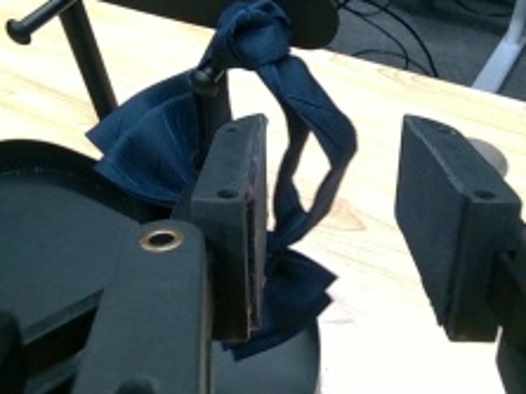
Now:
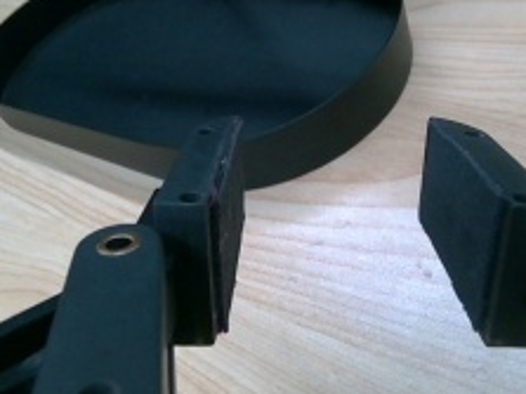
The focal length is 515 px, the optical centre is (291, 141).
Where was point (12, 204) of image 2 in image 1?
out of view
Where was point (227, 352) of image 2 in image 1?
out of view
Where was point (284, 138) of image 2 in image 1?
out of view
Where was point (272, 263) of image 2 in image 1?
out of view
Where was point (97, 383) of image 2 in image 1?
on the gripper
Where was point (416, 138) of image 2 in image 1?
out of view
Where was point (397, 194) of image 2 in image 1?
out of view
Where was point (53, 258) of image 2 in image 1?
out of view
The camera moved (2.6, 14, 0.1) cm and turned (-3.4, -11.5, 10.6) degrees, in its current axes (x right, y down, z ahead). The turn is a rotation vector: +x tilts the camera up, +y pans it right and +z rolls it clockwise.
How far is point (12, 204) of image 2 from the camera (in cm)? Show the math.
Match in image 1: out of view, so can't triangulate
Depth by eye ≈ 26.6 cm
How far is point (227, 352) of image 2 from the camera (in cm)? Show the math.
Match in image 1: out of view, so can't triangulate
Depth by eye ≈ 17.2 cm
